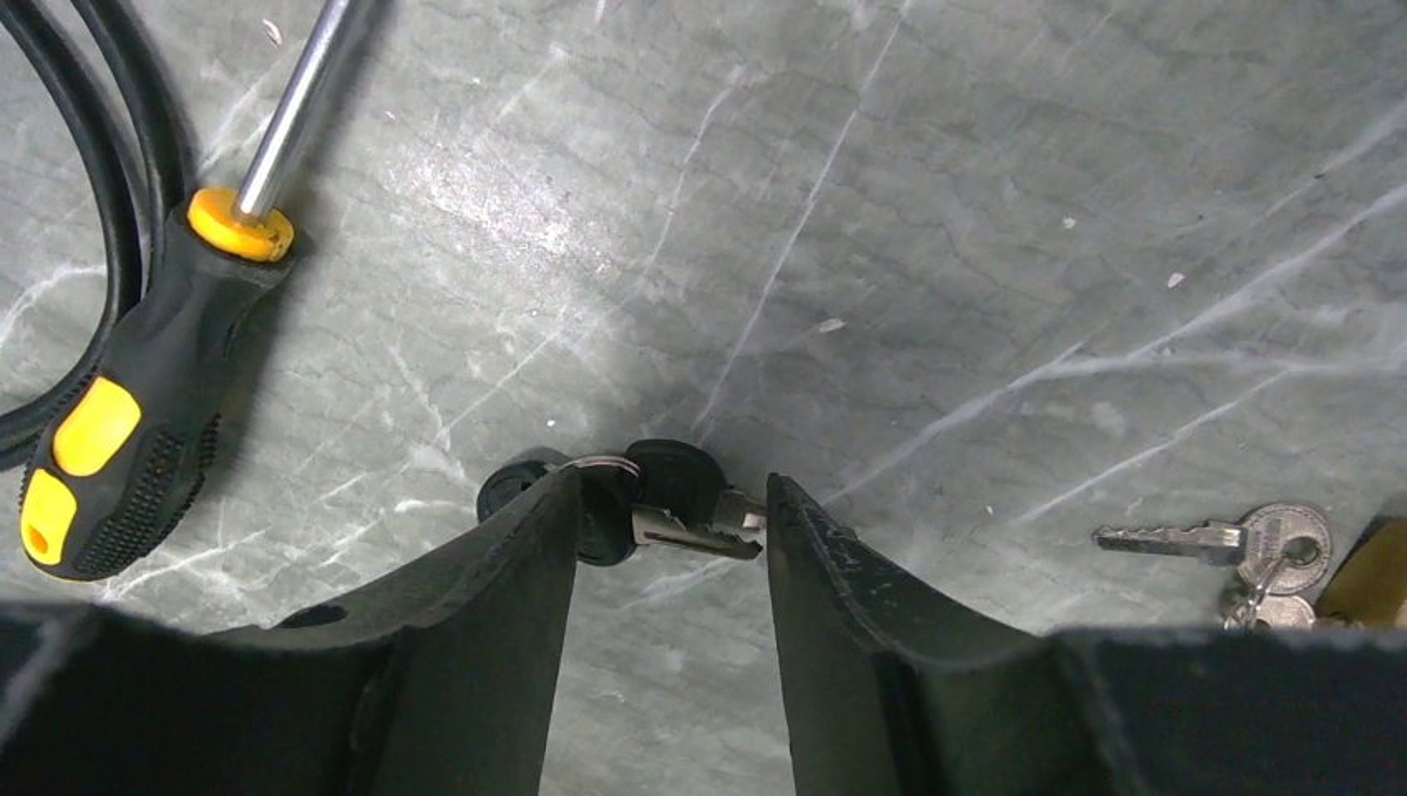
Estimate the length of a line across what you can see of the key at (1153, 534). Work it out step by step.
Real size ≈ 3.0 cm
Edges: (1101, 527), (1246, 547)
Size in pixels = √((1246 − 1101)² + (547 − 527)²) = 146 px
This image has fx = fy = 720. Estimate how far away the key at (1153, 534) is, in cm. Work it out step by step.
Depth = focal length × real size / size in pixels = 720 × 3.0 / 146 = 14.8 cm
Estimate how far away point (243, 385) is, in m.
0.163
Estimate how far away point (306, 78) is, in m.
0.125
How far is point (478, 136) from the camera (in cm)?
13.1
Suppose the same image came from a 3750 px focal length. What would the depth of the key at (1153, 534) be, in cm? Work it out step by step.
Depth = focal length × real size / size in pixels = 3750 × 3.0 / 146 = 77.1 cm
